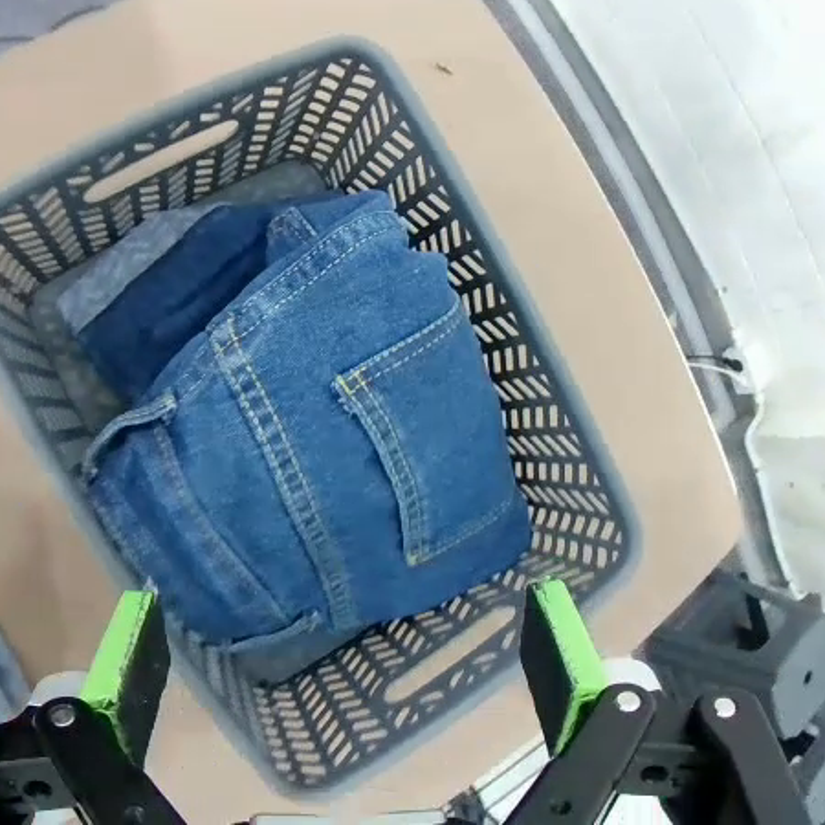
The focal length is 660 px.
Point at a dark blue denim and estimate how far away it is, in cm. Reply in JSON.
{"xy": [165, 307], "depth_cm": 35.9}
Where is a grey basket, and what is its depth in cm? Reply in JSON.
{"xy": [332, 105], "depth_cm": 33.6}
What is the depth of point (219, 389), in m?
0.26
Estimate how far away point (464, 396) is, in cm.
29.4
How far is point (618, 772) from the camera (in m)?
0.08
